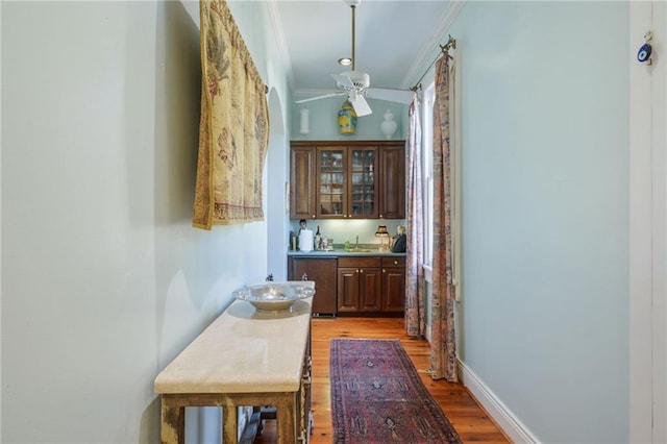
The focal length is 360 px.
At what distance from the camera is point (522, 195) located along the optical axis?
1939 millimetres

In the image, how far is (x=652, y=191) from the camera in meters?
1.16

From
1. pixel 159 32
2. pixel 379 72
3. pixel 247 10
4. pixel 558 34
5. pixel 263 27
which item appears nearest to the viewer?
pixel 159 32

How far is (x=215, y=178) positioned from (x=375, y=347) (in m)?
2.85

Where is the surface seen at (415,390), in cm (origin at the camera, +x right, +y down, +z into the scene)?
(60, 124, 264)

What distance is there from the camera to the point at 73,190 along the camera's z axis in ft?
2.20

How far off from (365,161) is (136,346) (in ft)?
13.9

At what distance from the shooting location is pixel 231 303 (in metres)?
1.78

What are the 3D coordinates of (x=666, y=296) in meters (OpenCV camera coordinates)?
(1.04, 0.23, 1.11)

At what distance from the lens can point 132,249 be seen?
89cm

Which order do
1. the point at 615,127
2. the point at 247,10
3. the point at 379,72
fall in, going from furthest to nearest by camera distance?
the point at 379,72 → the point at 247,10 → the point at 615,127

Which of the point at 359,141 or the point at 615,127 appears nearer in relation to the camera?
the point at 615,127

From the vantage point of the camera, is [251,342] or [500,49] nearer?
[251,342]

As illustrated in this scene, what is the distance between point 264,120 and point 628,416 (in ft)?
7.00

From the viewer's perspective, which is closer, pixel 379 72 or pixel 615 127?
pixel 615 127

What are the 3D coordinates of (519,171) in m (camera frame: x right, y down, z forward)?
(1.02, -0.28, 1.97)

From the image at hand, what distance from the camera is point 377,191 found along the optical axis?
4.86m

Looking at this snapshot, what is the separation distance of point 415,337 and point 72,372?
139 inches

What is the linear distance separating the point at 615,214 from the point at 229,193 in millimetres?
1415

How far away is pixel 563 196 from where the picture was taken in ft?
5.29

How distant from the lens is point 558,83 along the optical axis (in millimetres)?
1642

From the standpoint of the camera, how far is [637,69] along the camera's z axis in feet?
4.01

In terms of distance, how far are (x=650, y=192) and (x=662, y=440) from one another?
787mm
